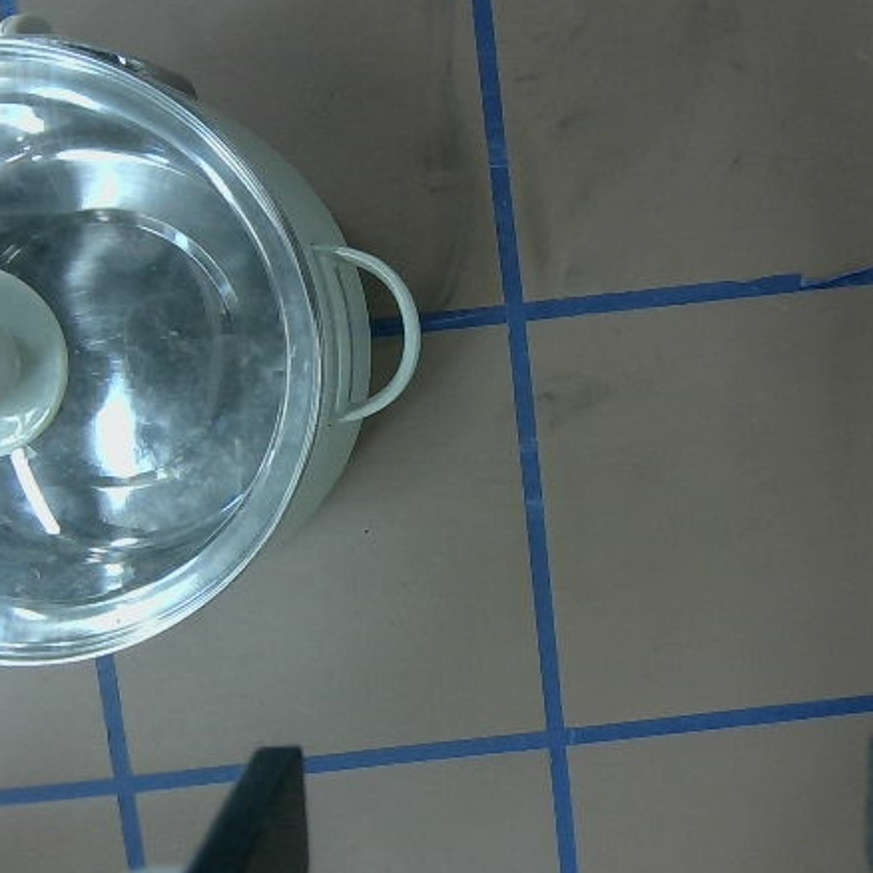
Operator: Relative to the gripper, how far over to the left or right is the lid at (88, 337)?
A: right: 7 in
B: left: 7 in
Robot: B
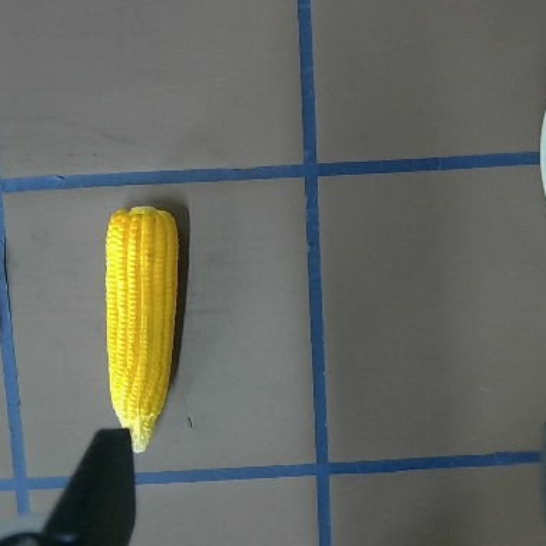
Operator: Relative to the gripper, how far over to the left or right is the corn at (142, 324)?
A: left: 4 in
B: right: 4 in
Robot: A
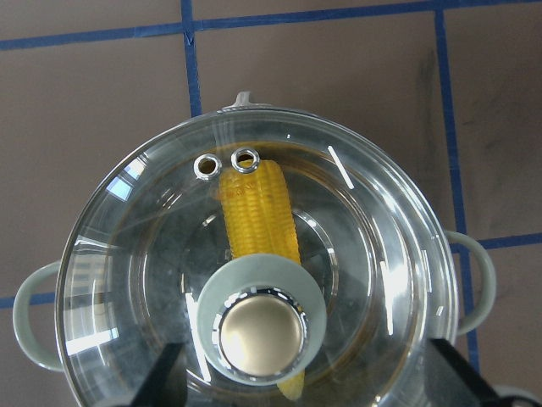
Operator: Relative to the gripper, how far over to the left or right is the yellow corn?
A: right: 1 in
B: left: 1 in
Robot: B
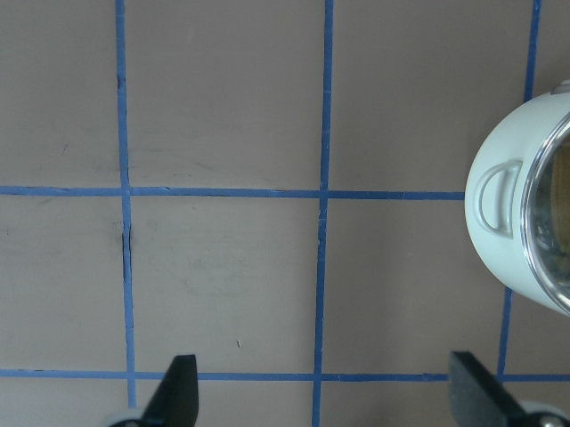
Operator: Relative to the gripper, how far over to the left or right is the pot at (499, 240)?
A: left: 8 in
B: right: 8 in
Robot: B
